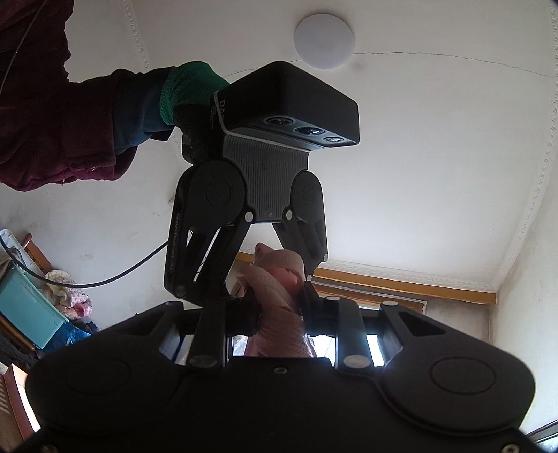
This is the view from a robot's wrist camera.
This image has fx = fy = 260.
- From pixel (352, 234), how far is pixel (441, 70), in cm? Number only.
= 149.2
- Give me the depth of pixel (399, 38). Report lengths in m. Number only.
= 1.006
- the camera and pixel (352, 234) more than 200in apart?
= Nope.
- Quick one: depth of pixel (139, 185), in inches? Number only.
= 79.7
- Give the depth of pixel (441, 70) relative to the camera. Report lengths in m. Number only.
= 1.015
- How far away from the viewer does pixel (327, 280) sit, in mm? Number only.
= 2592
